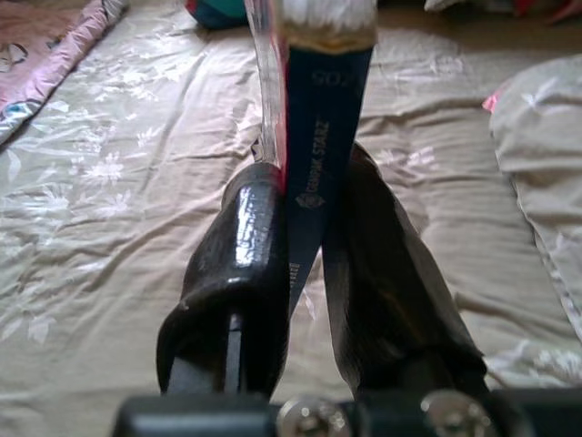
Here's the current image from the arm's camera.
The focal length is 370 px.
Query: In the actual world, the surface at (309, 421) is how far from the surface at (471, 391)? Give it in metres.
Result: Somewhere around 0.03 m.
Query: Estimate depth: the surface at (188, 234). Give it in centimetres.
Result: The camera is 53 cm from the surface at (188, 234).
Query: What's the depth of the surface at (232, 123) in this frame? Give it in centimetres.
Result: Roughly 69 cm.
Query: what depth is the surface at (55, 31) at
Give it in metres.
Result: 1.06 m.
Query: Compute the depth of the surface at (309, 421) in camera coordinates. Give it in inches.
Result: Around 2 in.
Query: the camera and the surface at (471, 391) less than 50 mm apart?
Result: No
